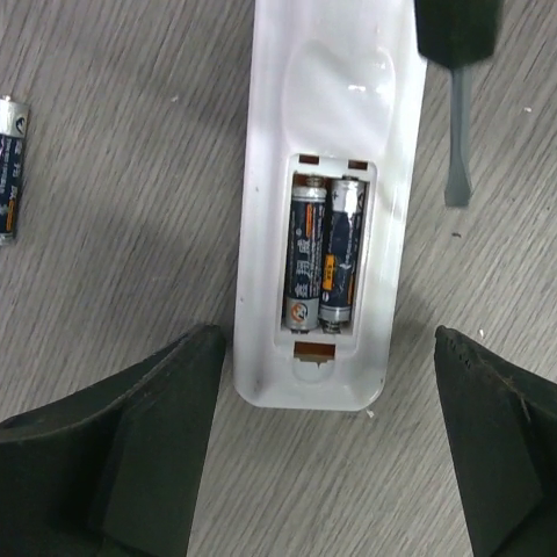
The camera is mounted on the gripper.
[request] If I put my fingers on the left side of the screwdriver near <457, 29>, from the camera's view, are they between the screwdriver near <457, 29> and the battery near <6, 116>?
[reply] yes
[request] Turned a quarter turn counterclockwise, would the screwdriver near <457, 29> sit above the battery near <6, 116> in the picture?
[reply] yes
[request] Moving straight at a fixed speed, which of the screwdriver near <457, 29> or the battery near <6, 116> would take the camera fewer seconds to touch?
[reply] the screwdriver
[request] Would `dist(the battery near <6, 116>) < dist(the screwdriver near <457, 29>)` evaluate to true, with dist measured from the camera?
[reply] no
